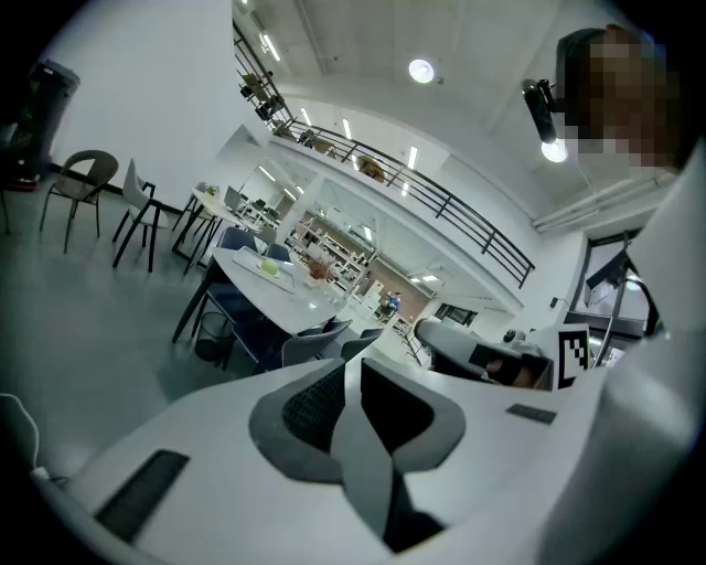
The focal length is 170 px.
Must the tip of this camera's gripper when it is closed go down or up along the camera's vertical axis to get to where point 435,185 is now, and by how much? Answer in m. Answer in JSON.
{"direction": "up", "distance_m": 2.108}

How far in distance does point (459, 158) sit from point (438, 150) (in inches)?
28.90

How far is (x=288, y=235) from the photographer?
11.848 feet

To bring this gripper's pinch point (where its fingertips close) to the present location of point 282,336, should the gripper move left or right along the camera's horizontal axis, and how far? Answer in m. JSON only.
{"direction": "left", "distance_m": 0.326}

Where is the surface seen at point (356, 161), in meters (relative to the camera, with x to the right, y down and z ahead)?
(0.091, -2.932, 3.637)

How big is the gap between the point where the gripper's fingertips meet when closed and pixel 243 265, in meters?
0.86

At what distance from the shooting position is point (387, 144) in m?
4.62

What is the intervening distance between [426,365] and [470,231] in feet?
11.30

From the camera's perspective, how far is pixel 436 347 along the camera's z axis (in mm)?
156

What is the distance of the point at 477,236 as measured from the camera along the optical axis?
3071mm

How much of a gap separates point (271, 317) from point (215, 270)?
0.50 metres

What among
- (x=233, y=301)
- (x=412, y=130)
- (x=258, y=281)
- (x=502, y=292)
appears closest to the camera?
(x=258, y=281)

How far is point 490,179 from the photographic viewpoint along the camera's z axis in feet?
10.19

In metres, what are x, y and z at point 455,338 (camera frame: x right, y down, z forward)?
(0.105, 0.061, 0.150)

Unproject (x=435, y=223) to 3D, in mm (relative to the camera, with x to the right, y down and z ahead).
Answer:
(1610, -1100, 2988)

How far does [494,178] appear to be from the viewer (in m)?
2.99

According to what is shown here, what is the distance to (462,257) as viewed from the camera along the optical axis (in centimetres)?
297.3

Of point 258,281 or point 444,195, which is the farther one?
point 444,195

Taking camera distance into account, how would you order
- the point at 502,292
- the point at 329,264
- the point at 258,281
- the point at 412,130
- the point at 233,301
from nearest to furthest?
the point at 258,281, the point at 233,301, the point at 329,264, the point at 502,292, the point at 412,130

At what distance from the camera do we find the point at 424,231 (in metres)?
3.08

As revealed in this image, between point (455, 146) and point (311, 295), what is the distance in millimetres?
4687

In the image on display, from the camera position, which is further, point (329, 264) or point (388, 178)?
point (388, 178)

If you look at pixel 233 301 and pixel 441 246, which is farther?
pixel 441 246

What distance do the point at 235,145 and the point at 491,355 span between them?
623.6cm

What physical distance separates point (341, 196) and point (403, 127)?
104.49 inches

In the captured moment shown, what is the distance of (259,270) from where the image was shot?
0.80m

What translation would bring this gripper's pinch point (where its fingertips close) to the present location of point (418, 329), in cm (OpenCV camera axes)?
(6.4, 0.2, 6.3)
